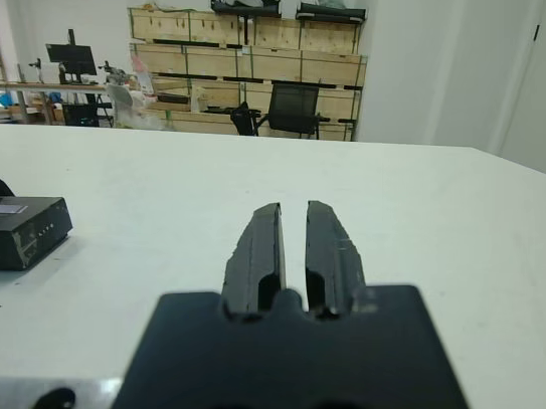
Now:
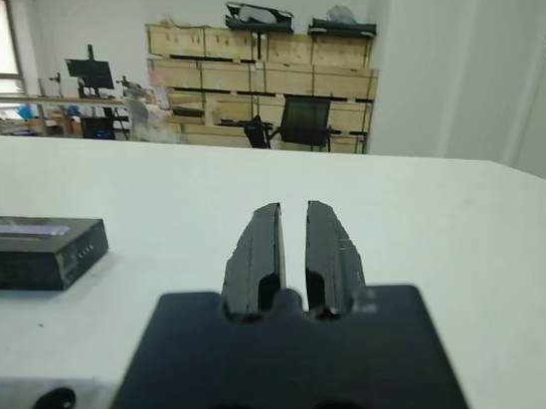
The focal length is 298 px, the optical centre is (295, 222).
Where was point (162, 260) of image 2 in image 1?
[127, 241]
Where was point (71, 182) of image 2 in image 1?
[42, 166]
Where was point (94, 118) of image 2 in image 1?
[76, 104]
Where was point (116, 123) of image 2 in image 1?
[99, 110]
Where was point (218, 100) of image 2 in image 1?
[204, 87]
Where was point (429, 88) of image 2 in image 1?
[418, 76]
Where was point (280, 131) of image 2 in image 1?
[267, 118]
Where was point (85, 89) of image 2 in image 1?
[67, 75]
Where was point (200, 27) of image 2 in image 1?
[185, 11]
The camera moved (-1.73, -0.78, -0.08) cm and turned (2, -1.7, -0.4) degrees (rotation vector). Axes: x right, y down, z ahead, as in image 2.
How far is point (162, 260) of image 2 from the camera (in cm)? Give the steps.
Match in image 1: (127, 241)
Lens distortion: small
Corrected for the turn = (127, 241) rotated by (-2, 1.7, 0.4) degrees = (138, 250)
Parallax in x = 138 - 162 = -24 px
Pixels from centre = 138 - 295 = -157 px
Depth = (focal length * move right - pixels from centre * move ahead) / parallax = (298 * (-1.73) - (-157) * (-0.08)) / (-24) = (-515.54 - 12.56) / (-24) = -528.1 / (-24) = 22.0 cm
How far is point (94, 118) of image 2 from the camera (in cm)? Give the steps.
Match in image 1: (76, 104)
Lens distortion: small
Corrected for the turn = (76, 104) rotated by (-2, 1.7, 0.4) degrees = (93, 117)
Parallax in x = 93 - 94 = -1 px, too small to triangulate
Estimated depth: about 343.4 cm
